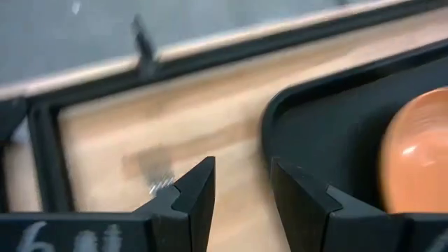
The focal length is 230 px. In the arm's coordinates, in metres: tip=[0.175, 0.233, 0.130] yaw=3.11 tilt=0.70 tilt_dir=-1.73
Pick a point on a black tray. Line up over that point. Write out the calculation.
Black tray: at (327, 117)
Where the gripper would land: (221, 190)
Offset right in the image ~ 0.128 m
Offset up in the image ~ 0.085 m
Image right, in the arm's axes = (cos(yaw), sin(yaw)) = (cos(3.11), sin(3.11)) = (-1.000, 0.032)
Image up, in the arm's axes = (-sin(yaw), cos(yaw)) = (-0.032, -1.000)
Move = offset right * image right + offset up * image up = 0.128 * (-1.000, 0.032) + 0.085 * (-0.032, -1.000) = (-0.131, -0.081) m
Goal = tip + move = (0.175, 0.233) + (-0.131, -0.081) = (0.044, 0.152) m
Distance to move = sqrt((-0.131)**2 + (-0.081)**2) = 0.154 m
Lined up already (within 0.02 m)? 0.154 >= 0.02, so no
